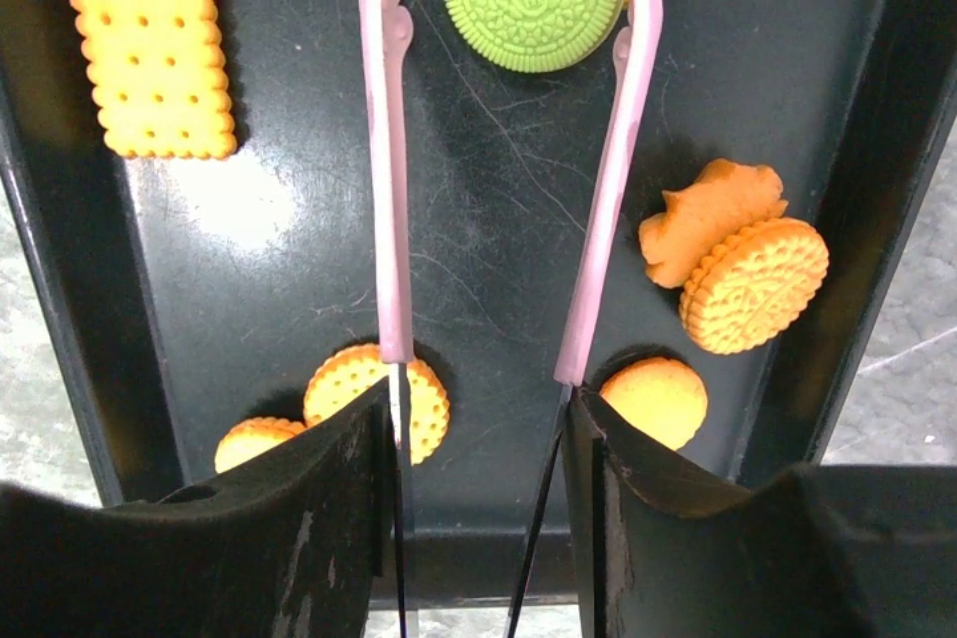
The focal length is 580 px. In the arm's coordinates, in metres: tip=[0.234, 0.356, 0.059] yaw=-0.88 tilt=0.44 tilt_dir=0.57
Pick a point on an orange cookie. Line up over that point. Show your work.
Orange cookie: pixel (752, 285)
Where the gripper would land: (483, 313)
Error right in the image ≈ 0.079 m
Error up in the image ≈ 0.016 m
Image right, in the arm's axes = (cos(yaw), sin(yaw)) = (cos(-0.88), sin(-0.88)) = (0.637, -0.771)
Image up, in the arm's axes = (-sin(yaw), cos(yaw)) = (0.771, 0.637)
Move = error right × image right + error up × image up = 0.079 × (0.637, -0.771) + 0.016 × (0.771, 0.637) = (0.063, -0.051) m
Goal = tip + move = (0.234, 0.356) + (0.063, -0.051) = (0.297, 0.305) m
Distance to move = √(0.063² + (-0.051)²) = 0.081 m
Lined up before moving (within 0.02 m)? 0.081 ≥ 0.02, so no
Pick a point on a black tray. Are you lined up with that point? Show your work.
Black tray: pixel (201, 258)
Where the gripper would land: (483, 313)
Error right in the image ≈ -0.086 m
Error up in the image ≈ 0.023 m
Image right, in the arm's axes = (cos(yaw), sin(yaw)) = (cos(-0.88), sin(-0.88)) = (0.637, -0.771)
Image up, in the arm's axes = (-sin(yaw), cos(yaw)) = (0.771, 0.637)
Move = error right × image right + error up × image up = -0.086 × (0.637, -0.771) + 0.023 × (0.771, 0.637) = (-0.037, 0.081) m
Goal = tip + move = (0.234, 0.356) + (-0.037, 0.081) = (0.197, 0.437) m
Distance to move = √((-0.037)² + 0.081²) = 0.089 m
Lined up (within 0.02 m)? 0.089 ≥ 0.02, so no
